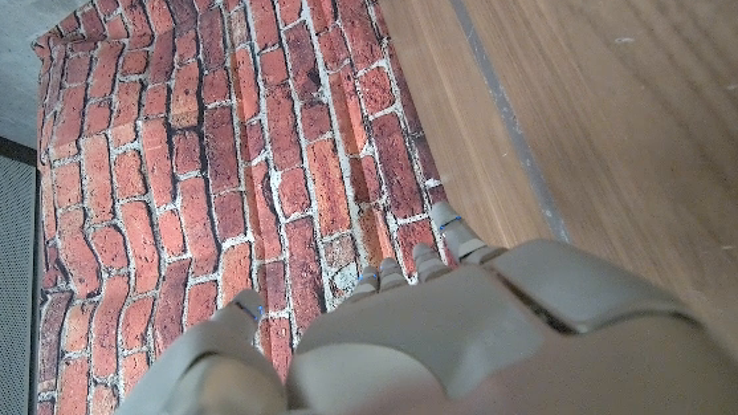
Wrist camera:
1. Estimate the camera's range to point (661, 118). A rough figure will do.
5 inches or so.
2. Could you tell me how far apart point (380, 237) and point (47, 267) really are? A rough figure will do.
Estimated: 27 inches.
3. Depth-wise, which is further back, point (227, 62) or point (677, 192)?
Point (227, 62), I'd say.
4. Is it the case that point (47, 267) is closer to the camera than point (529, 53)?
No.
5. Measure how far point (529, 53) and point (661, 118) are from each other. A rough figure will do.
Somewhere around 4 inches.
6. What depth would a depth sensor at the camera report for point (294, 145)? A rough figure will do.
It's about 23 inches away.
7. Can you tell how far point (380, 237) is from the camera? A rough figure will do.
About 20 inches.
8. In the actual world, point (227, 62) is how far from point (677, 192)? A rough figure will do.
roughly 30 inches
